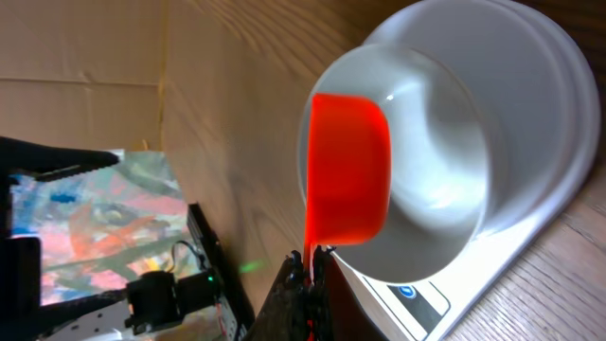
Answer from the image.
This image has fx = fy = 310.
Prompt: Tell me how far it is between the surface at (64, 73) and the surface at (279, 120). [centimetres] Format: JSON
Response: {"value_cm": 65}

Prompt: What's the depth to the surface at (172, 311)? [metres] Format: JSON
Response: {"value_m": 0.49}

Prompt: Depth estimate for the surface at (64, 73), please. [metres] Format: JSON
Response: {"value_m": 0.72}

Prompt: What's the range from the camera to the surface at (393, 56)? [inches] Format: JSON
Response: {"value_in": 6}

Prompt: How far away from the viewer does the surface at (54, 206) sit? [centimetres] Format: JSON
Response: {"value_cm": 89}

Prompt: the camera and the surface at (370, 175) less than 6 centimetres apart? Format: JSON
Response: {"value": false}

